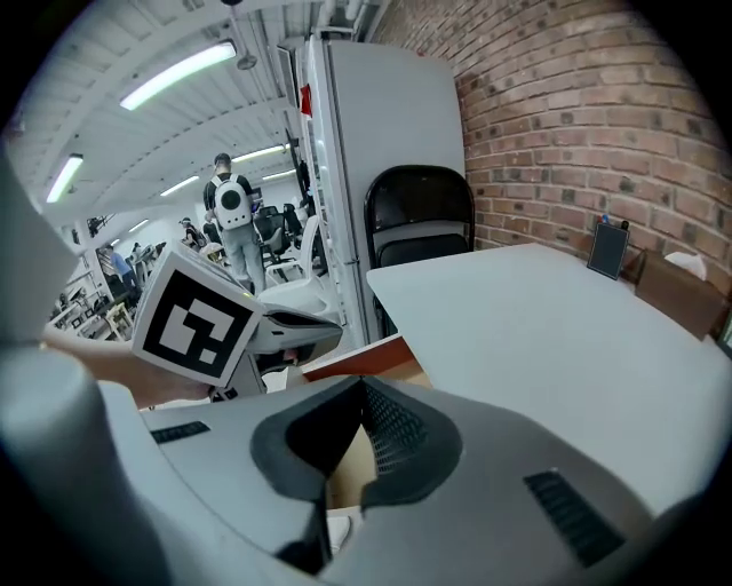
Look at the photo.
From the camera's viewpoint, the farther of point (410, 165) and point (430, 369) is point (410, 165).
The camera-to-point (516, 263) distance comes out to 32 centimeters.
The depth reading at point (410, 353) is 42 centimeters.
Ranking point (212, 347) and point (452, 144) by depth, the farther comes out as point (452, 144).
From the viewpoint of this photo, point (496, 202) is 56 centimeters away.
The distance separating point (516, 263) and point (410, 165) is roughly 43 centimeters.
